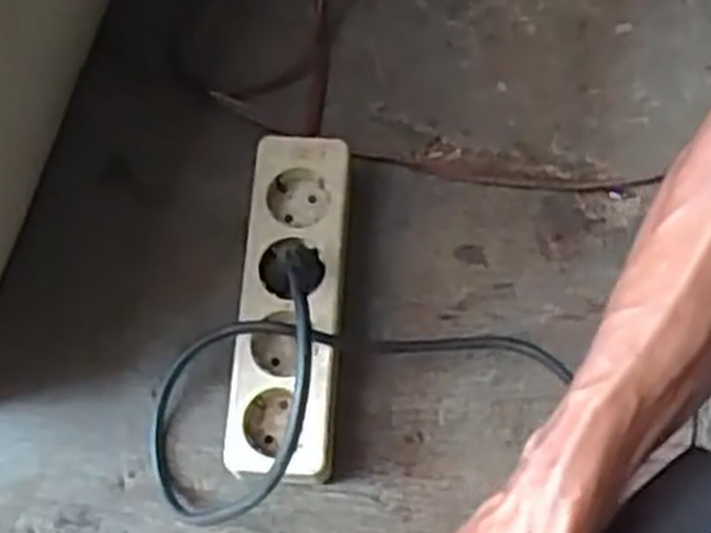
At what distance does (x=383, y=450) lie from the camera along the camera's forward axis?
0.562m

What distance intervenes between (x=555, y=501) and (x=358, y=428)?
20.9 cm

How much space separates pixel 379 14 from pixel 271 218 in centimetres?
17.9

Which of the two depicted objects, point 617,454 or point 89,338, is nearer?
point 617,454

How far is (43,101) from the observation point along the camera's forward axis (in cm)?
60.3

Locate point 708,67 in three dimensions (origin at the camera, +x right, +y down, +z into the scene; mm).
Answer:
(238, -134, 648)

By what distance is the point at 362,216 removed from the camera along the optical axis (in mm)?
605

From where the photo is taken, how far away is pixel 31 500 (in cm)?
56.1

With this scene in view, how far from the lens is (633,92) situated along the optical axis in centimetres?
64.2

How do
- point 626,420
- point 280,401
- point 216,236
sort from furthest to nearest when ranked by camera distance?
point 216,236, point 280,401, point 626,420

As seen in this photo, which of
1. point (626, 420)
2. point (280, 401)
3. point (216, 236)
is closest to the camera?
point (626, 420)

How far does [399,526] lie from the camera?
54.9 centimetres

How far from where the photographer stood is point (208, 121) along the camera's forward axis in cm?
61.9

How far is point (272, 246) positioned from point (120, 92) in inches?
5.64

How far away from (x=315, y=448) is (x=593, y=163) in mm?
259

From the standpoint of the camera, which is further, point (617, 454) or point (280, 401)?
point (280, 401)

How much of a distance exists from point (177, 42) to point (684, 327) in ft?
1.247

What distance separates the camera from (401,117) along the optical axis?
0.635 m

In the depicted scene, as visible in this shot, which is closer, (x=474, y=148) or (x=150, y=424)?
(x=150, y=424)

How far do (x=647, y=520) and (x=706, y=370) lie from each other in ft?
0.243

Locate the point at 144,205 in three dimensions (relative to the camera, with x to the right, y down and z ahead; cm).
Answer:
(-12.9, -3.8, 60.8)

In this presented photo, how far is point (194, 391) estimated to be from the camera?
577 millimetres

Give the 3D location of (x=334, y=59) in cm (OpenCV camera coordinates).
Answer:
(-1.4, -13.6, 64.6)
